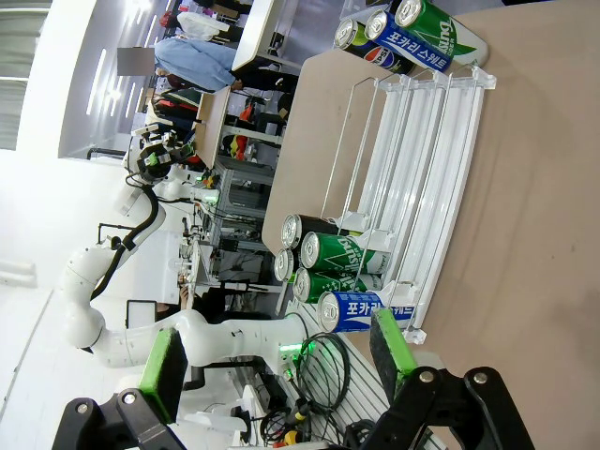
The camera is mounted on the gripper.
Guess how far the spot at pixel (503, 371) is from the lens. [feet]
1.1 ft
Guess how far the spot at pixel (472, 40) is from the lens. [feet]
1.2 ft
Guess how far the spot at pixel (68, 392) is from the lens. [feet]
7.7 ft
